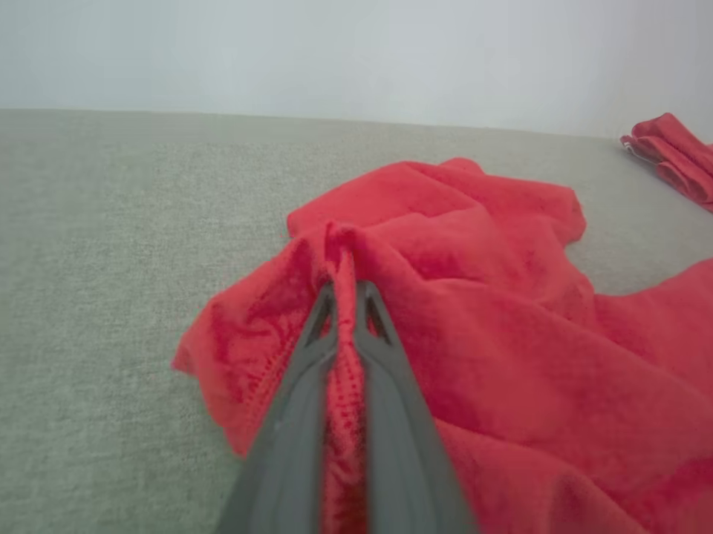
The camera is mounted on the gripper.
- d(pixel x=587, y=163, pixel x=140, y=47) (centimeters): 50.5
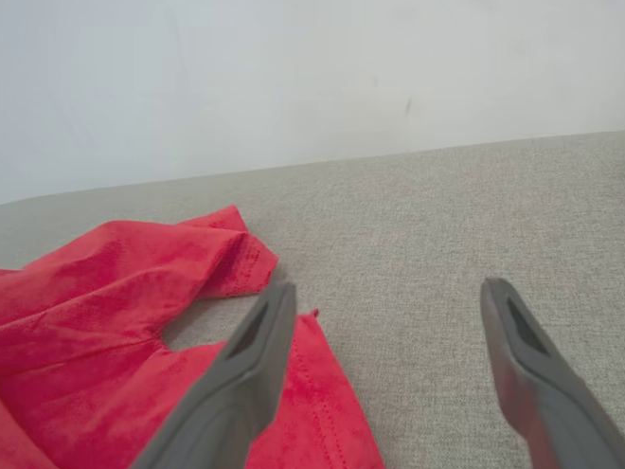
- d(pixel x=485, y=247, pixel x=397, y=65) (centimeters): 36.8
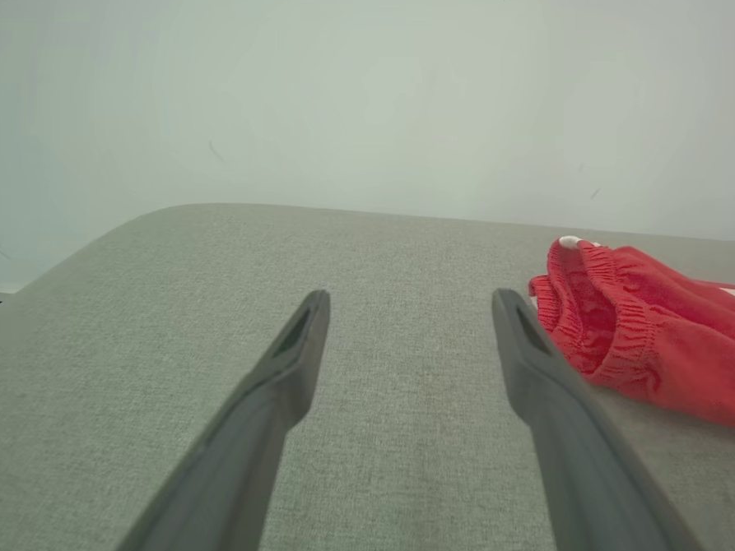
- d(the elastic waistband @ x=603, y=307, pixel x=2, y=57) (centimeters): 83.7
